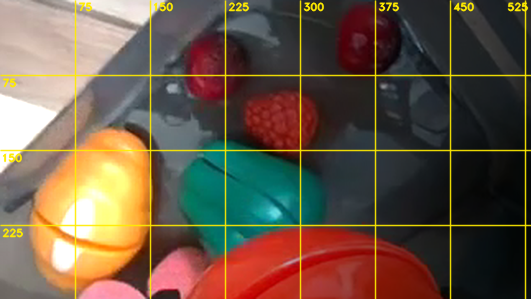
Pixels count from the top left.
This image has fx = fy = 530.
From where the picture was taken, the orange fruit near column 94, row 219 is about 19.7 centimeters away.
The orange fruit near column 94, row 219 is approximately 4.4 centimeters in width.
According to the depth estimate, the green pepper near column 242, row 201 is 18.1 centimeters from the camera.
